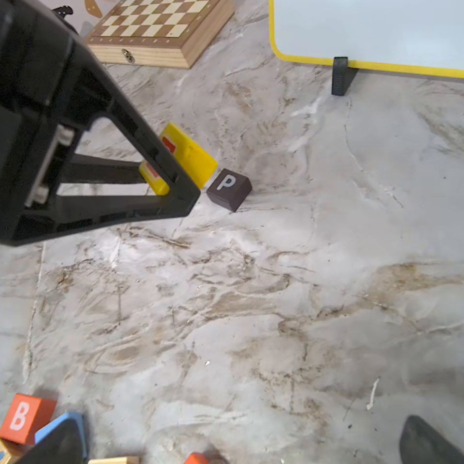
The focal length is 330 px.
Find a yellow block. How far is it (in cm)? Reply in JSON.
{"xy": [195, 160], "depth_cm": 15.9}
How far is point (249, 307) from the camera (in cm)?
24.5
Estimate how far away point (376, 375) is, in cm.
19.7
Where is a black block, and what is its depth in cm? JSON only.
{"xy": [227, 192], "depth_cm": 28.8}
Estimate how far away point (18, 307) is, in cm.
32.7
